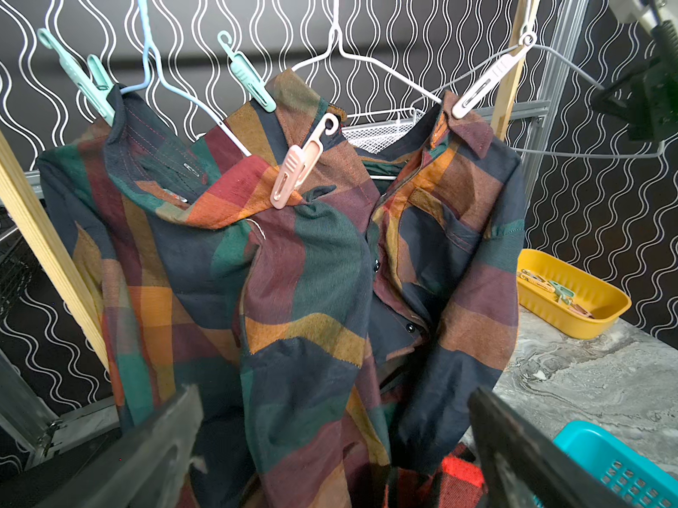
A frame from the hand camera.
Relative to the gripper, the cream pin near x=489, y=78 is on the right.
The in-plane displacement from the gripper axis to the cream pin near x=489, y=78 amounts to 12.7 cm to the right and 9.5 cm up.
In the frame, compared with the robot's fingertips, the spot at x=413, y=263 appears higher.
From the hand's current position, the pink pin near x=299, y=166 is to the left.
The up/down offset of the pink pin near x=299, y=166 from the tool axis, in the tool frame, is 4.2 cm up.
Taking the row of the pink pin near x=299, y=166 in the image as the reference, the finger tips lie below it.
